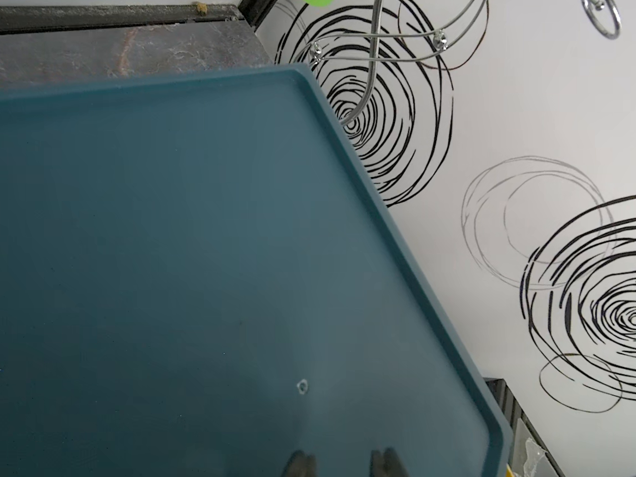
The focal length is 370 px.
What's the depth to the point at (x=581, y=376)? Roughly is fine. Looks like 58 centimetres.
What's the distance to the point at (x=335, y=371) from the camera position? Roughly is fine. Depth: 12 centimetres.
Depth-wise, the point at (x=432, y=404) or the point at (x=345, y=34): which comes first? The point at (x=432, y=404), I think.
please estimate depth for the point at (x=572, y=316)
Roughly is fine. The depth is 55 centimetres.
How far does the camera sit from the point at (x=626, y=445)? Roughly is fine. Its depth is about 59 centimetres.
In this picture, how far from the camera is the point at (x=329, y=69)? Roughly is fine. About 60 centimetres from the camera.
